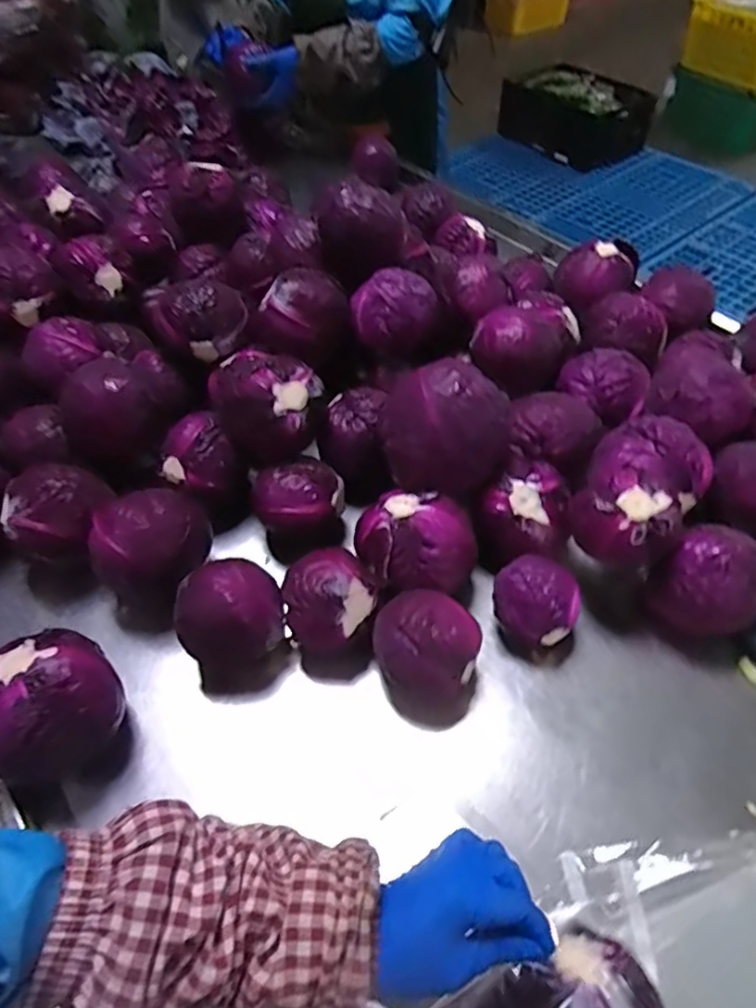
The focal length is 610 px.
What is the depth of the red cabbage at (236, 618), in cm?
60.0
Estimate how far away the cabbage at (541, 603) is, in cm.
62.0
